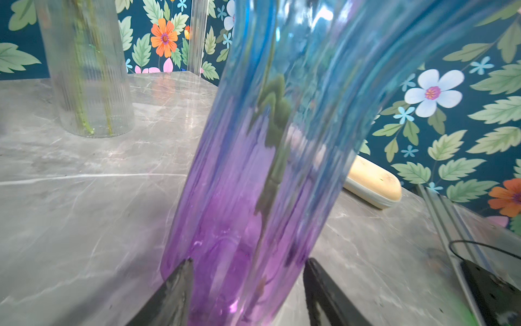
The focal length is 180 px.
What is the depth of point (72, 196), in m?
0.185
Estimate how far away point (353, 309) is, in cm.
6.3
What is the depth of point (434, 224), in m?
0.337
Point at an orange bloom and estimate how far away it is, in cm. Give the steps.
Position in the image: (163, 41)
Opposite edges: (151, 36), (177, 38)
Span in the image = √((177 - 151)² + (38 - 36)²) = 26 px
Real span ≈ 7.3 cm
Depth = focal length · real span / span in the image = 180 · 7.3 / 26 = 50.5 cm
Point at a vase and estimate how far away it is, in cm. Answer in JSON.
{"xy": [78, 24], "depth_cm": 19.9}
